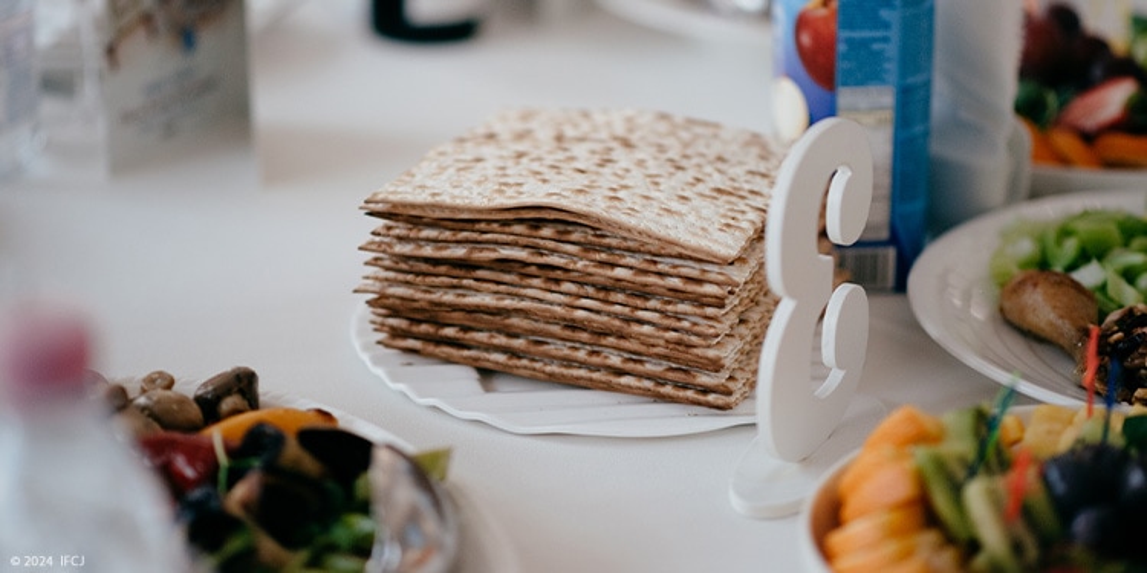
| camera depth of the white wooden letter stand | 79 cm |
| closer: the white plate near x=534, y=396 or the point at x=1124, y=119 | the white plate near x=534, y=396 |
| distance camera to the matzah cracker near x=581, y=251 | 87 cm |
| more distant: the point at x=572, y=207 or the point at x=338, y=190 | the point at x=338, y=190 |
| Euclidean distance the point at x=572, y=207 to the white wooden letter stand near x=800, y=317 | 13 cm |
| the point at x=447, y=385 depth from viewpoint | 90 cm |
| distance from the matzah cracker near x=581, y=251 to the white plate near x=534, y=396 | 7 cm |
